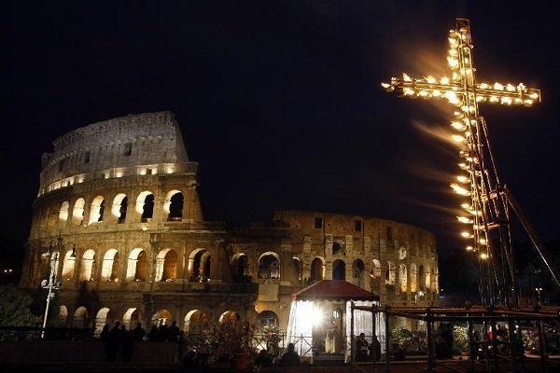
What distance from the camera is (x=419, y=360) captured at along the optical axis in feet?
30.4

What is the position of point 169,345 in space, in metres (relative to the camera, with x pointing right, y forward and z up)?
(-3.26, 12.12, -4.69)

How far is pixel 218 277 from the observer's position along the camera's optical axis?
84.1 feet

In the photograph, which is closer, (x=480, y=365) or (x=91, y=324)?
(x=480, y=365)

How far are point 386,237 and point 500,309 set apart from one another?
27.9 m

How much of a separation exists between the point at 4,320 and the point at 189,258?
33.8 feet

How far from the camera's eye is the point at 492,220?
7168 millimetres

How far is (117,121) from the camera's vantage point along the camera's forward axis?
31.6 meters

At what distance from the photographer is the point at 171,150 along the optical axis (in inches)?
1155

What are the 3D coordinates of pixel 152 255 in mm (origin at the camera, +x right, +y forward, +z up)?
(-8398, 27109, -4583)

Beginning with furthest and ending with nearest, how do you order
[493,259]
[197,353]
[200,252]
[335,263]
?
[335,263]
[200,252]
[197,353]
[493,259]

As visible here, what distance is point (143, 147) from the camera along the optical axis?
30141 millimetres

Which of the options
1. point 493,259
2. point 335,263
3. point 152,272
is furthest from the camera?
point 335,263

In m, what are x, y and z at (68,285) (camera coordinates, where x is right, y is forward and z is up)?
(-14.95, 29.08, -7.03)

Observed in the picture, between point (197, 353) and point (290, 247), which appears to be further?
point (290, 247)

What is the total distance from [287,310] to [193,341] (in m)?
13.0

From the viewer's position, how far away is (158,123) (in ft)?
98.9

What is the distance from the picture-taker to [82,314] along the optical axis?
29.1m

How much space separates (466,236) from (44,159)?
40717 mm

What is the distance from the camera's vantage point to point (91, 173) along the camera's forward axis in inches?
1264

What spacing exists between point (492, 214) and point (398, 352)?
5.84 meters

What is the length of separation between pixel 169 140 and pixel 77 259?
36.2 feet

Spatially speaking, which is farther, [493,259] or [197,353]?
[197,353]
